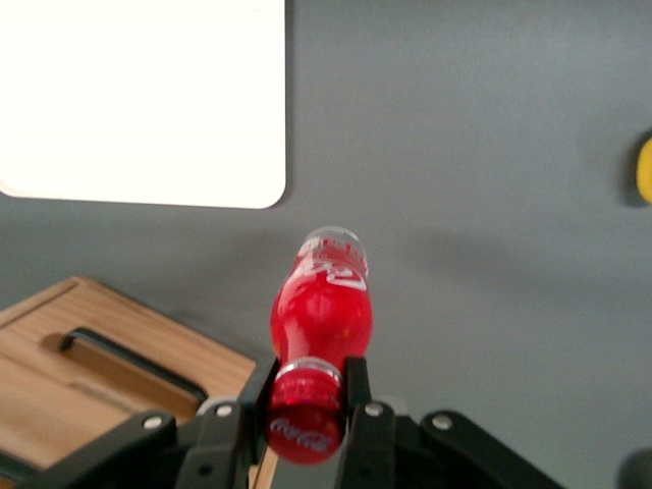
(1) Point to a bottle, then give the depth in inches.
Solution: 321,318, 6.7 inches
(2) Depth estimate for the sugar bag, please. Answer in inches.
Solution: I'd need a view that shows the sugar bag, and this one doesn't.
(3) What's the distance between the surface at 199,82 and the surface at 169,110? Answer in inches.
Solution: It's about 1.9 inches.
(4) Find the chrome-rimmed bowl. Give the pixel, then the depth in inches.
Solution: No chrome-rimmed bowl in view, so I can't say.
